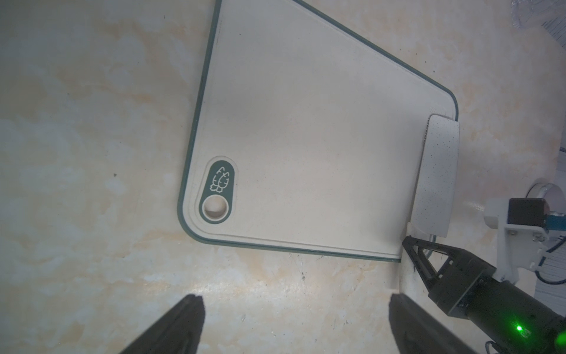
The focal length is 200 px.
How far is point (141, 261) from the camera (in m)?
0.200
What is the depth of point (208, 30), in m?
0.210
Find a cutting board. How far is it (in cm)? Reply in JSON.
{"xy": [306, 137], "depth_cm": 25.7}
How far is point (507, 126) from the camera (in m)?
0.426
